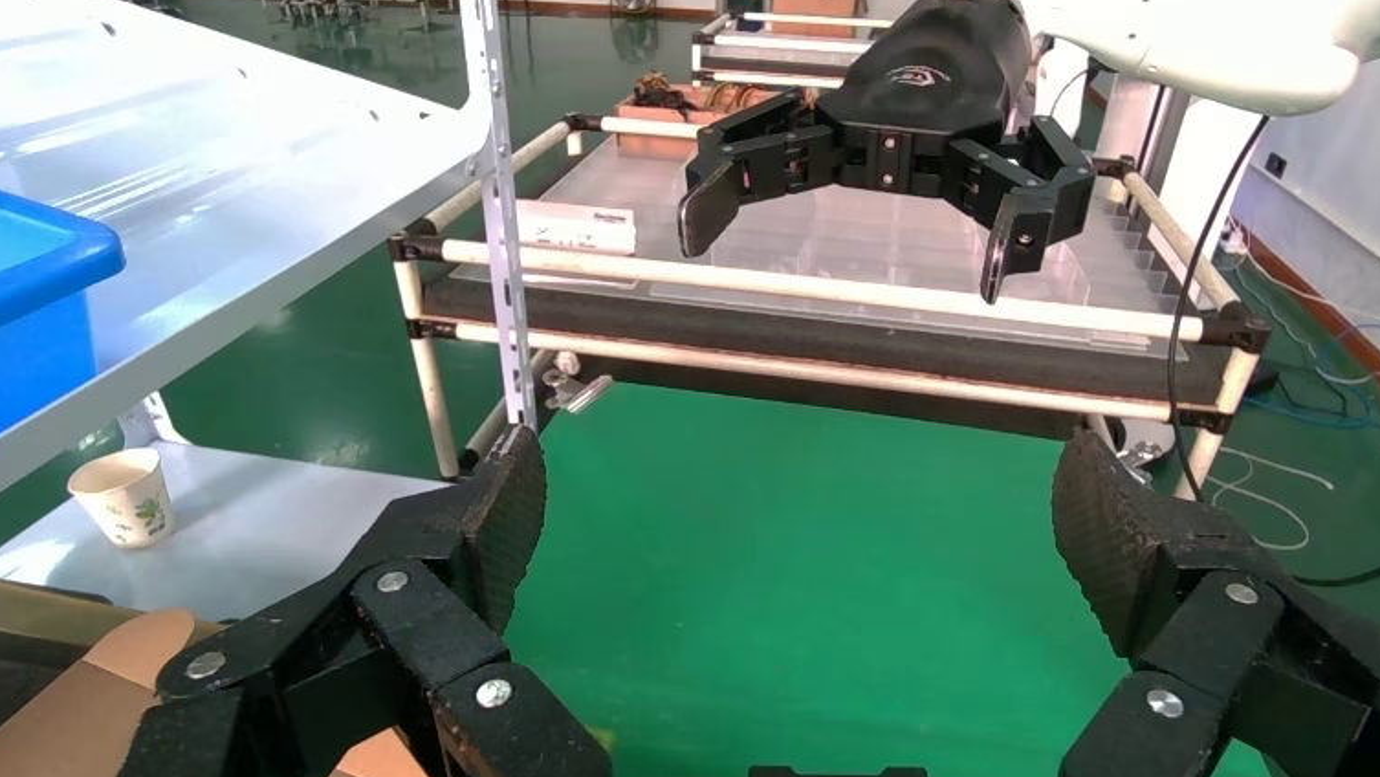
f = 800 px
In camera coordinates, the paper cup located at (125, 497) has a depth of 77 centimetres.
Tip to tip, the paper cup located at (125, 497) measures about 10 centimetres.
